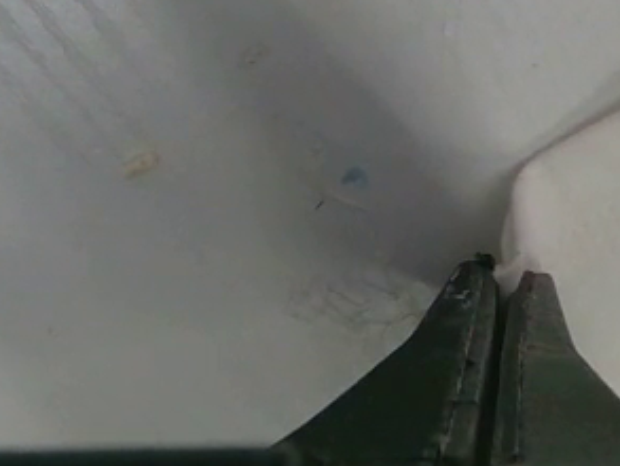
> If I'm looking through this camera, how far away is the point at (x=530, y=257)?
148 millimeters
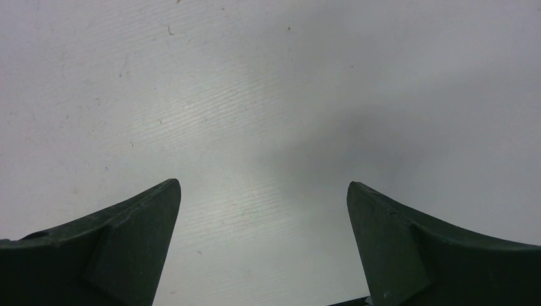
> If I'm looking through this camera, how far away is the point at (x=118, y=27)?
259 millimeters
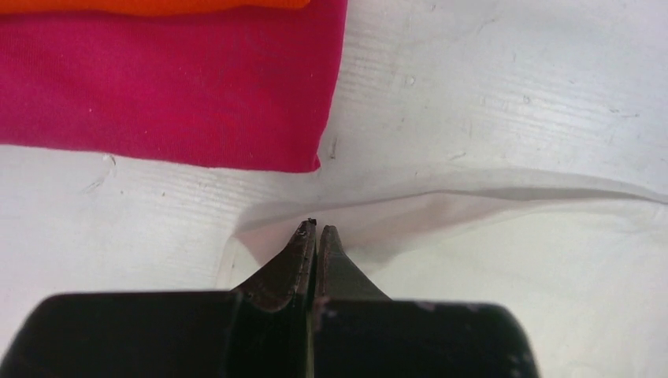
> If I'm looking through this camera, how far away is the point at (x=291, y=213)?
164 millimeters
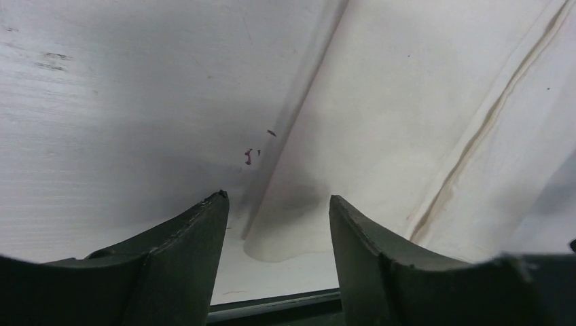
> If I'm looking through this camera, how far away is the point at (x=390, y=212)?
209 millimeters
